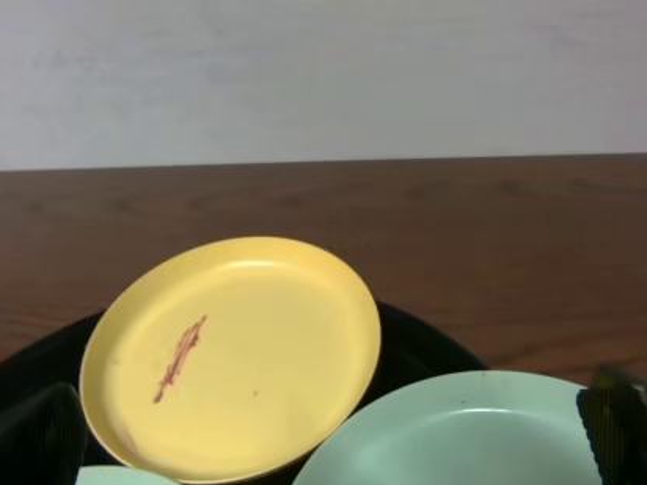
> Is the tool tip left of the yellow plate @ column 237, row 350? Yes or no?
No.
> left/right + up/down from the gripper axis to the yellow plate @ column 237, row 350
Left by 56 mm; down by 144 mm.
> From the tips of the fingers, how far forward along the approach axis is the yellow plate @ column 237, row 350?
205 mm.
